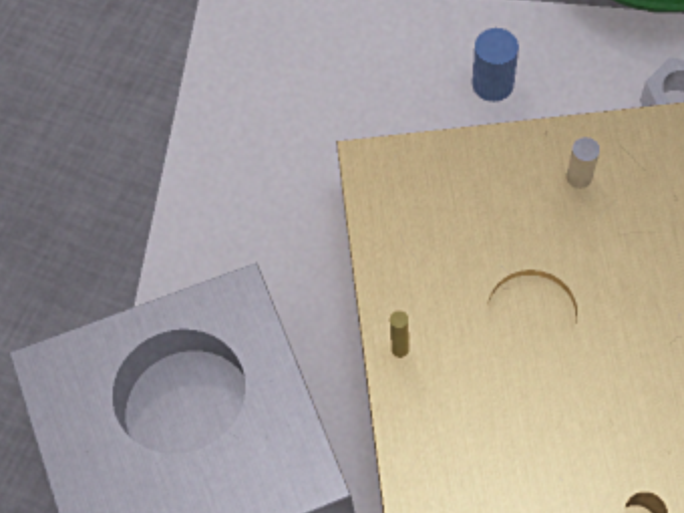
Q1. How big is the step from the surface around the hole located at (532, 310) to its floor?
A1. 0.4 cm.

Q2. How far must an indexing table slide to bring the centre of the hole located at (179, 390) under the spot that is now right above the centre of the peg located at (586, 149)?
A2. 15.4 cm.

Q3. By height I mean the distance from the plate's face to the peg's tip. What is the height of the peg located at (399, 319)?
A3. 2.5 cm.

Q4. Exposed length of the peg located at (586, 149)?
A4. 1.9 cm.

